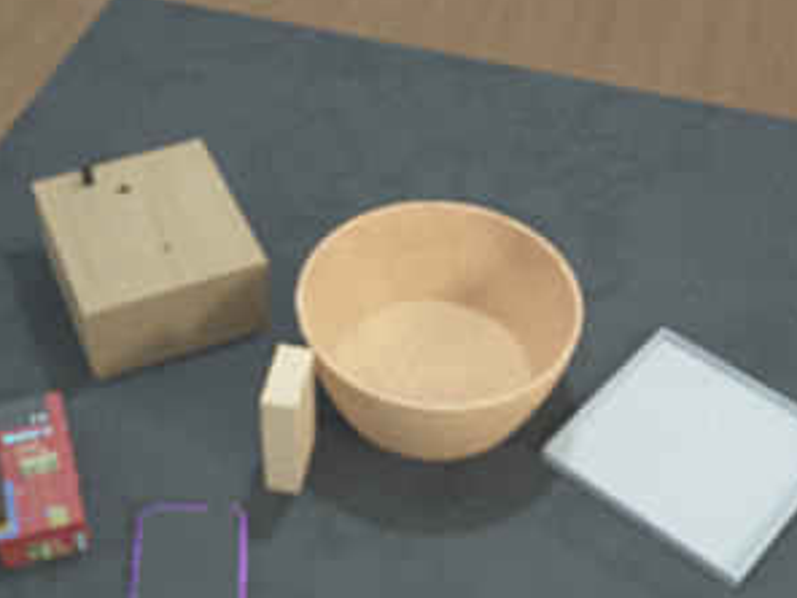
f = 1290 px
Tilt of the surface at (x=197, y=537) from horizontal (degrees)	0
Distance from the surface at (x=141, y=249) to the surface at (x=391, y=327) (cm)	21.1
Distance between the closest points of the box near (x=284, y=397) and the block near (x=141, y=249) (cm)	10.5
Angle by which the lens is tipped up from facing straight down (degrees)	43
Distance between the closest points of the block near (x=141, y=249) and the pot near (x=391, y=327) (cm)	3.9
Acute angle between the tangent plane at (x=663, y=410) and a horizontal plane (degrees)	0
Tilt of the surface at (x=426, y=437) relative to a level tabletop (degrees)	73
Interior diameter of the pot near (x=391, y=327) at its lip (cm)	20.3
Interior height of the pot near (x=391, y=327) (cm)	8.6
